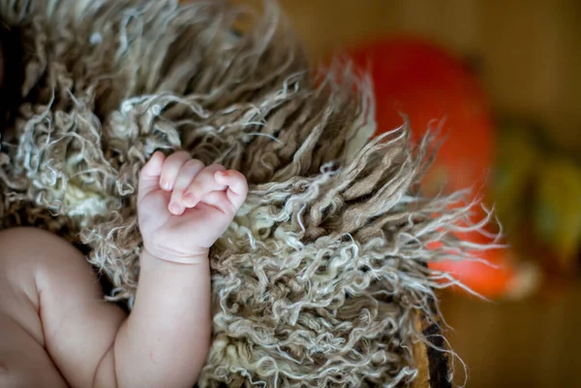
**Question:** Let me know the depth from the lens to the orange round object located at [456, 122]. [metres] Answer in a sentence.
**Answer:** It's roughly 0.720 m from the lens.

